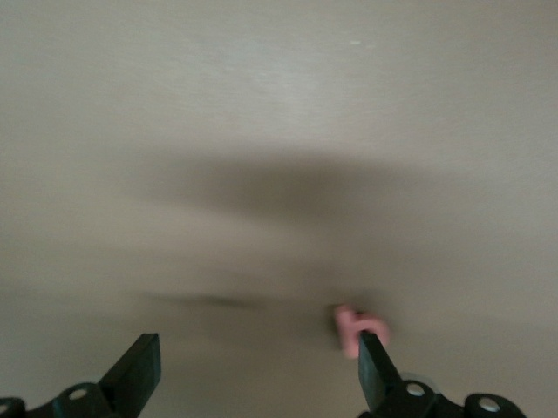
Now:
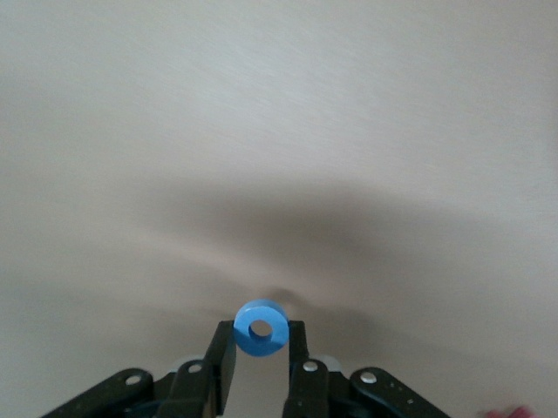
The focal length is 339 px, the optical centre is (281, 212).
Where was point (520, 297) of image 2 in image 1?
out of view
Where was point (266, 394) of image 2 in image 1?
out of view
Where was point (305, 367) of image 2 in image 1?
on the gripper
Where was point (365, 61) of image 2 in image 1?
[442, 180]
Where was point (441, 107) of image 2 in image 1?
[512, 212]
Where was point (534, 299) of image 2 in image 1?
out of view
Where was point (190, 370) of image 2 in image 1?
on the gripper
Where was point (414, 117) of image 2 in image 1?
[488, 222]
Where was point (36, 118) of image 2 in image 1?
[143, 257]
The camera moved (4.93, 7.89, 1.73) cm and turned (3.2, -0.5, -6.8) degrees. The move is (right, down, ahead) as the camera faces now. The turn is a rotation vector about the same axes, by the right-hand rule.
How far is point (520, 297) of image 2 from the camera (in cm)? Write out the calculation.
Match in image 1: out of view, so can't triangulate
Depth by eye ≈ 18.6 cm
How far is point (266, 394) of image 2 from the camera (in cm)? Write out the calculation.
Match in image 1: out of view, so can't triangulate
Depth by eye ≈ 20.4 cm
